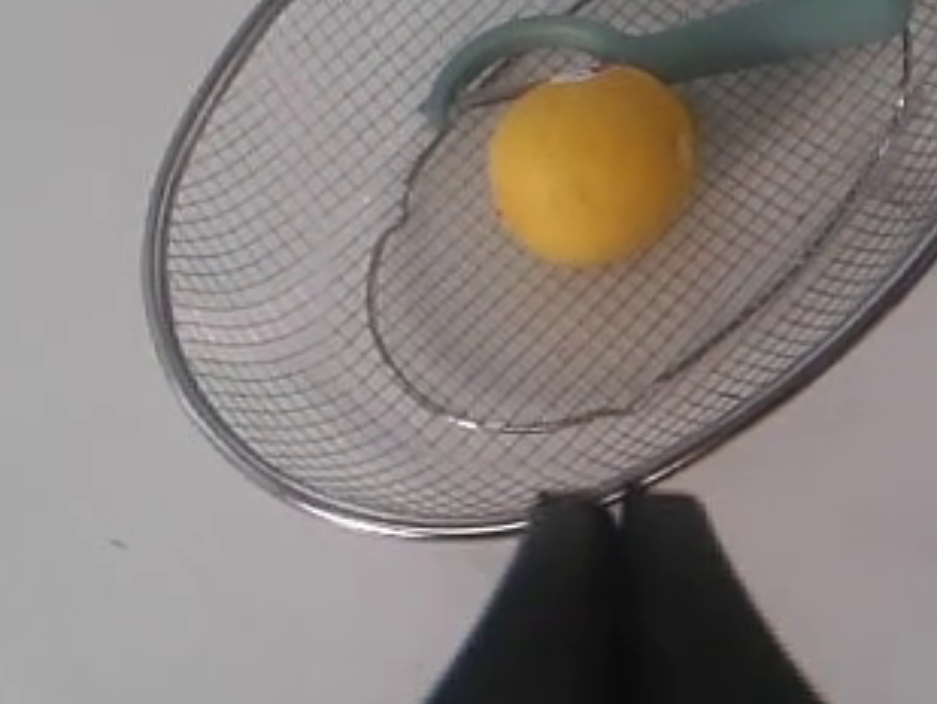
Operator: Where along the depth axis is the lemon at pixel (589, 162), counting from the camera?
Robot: Its depth is about 0.422 metres.
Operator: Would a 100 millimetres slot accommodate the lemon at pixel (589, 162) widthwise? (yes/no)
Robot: yes
